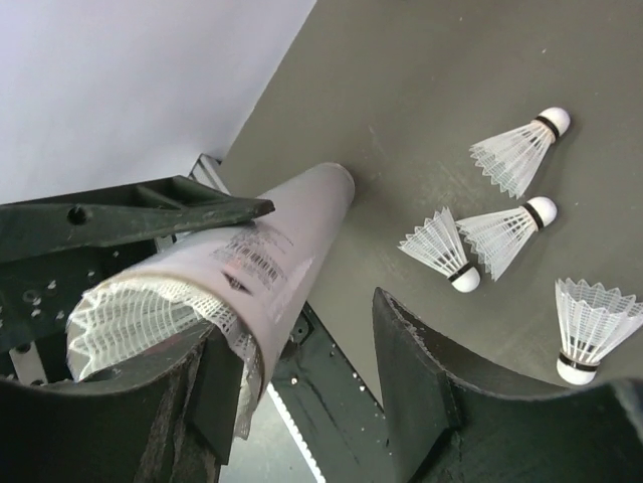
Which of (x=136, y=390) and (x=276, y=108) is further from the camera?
(x=276, y=108)

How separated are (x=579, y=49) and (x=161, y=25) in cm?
51.5

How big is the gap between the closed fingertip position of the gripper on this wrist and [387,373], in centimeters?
4.2

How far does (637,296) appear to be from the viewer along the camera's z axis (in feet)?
0.998

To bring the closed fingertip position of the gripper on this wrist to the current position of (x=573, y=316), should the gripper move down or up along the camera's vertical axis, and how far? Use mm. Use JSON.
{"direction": "down", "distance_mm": 33}

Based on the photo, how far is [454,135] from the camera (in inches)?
16.43

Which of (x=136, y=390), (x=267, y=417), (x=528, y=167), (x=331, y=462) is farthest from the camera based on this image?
(x=267, y=417)

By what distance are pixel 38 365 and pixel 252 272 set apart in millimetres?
120

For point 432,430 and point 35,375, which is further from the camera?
point 35,375

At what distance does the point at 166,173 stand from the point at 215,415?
0.687m

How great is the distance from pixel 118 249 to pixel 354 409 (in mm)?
338

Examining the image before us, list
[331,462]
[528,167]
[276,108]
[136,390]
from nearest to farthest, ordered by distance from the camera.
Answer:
[136,390], [528,167], [331,462], [276,108]

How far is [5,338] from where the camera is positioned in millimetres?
164

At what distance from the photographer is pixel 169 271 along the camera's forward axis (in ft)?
0.390

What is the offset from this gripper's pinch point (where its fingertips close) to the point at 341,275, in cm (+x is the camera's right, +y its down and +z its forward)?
(2.8, 1.7, 34.0)

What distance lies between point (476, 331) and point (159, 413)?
0.365m

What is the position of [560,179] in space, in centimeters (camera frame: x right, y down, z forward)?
(21.3, -5.8, 34.8)

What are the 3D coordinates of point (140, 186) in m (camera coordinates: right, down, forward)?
(-0.094, -0.030, 0.203)

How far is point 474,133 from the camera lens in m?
0.404

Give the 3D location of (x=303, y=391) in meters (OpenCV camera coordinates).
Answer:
(-0.022, 0.185, 0.495)

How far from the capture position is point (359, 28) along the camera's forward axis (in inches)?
20.49

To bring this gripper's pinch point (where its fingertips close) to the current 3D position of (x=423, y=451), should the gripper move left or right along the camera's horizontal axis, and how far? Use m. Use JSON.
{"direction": "right", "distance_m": 0.025}

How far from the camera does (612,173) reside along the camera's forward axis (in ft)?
1.064

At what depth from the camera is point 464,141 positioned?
1.345 feet

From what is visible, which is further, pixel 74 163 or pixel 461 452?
pixel 74 163

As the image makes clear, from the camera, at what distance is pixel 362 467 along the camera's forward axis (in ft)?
1.415

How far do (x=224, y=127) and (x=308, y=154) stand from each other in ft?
0.810
